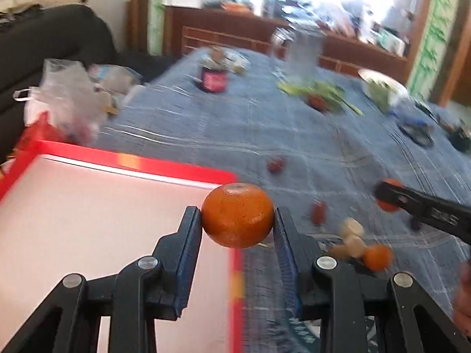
- Can you estimate how wide the orange at pixel (238, 210) actually is (cm)?
- That'd be about 3.2 cm.
- Work out how far the orange at pixel (238, 210) is from the brown fruit at pixel (318, 212). In cm, please.
- Roughly 20.2 cm in a straight line.
- Which is the far one, the brown fruit at pixel (318, 212) or the orange at pixel (238, 210)?
- The brown fruit is more distant.
